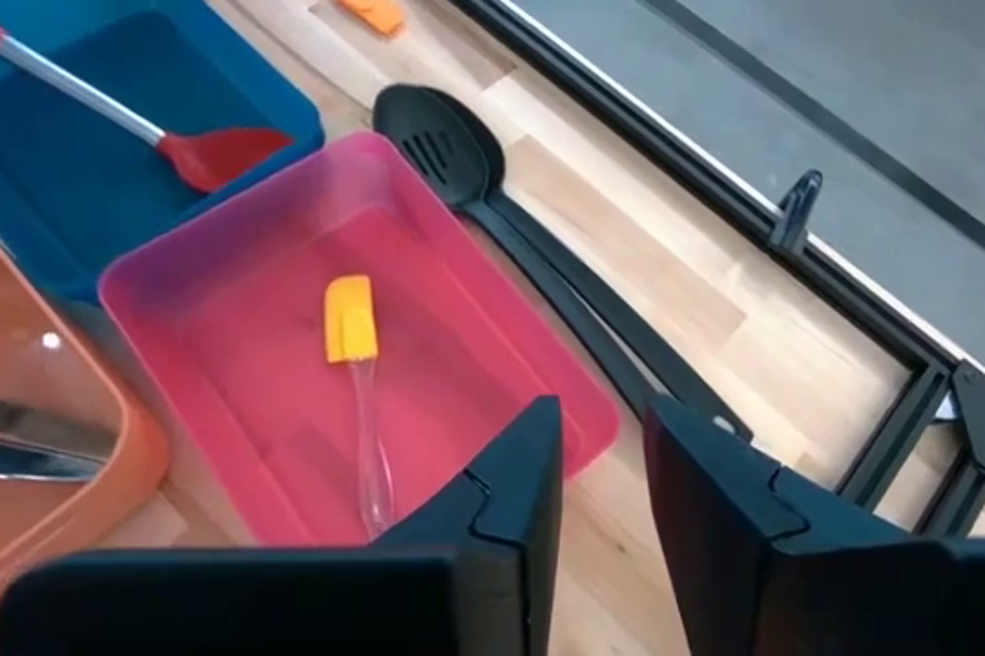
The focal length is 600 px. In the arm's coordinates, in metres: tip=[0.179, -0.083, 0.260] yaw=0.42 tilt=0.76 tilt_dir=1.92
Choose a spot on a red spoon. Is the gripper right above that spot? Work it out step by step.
Red spoon: pixel (214, 157)
Going straight down, the gripper lands at: (546, 525)
Gap right in the picture ≈ -0.237 m
Gap up in the picture ≈ 0.242 m
Picture right, in the arm's axes = (cos(yaw), sin(yaw)) = (cos(0.42), sin(0.42)) = (0.913, 0.408)
Picture up, in the arm's axes = (-sin(yaw), cos(yaw)) = (-0.408, 0.913)
Move = gap right * picture right + gap up * picture up = -0.237 * (0.913, 0.408) + 0.242 * (-0.408, 0.913) = (-0.315, 0.124) m
New position = tip + move = (0.179, -0.083) + (-0.315, 0.124) = (-0.136, 0.041) m
Length of the move = sqrt((-0.315)^2 + 0.124^2) = 0.339 m
Lined up (within 0.02 m)? 0.339 >= 0.02, so no
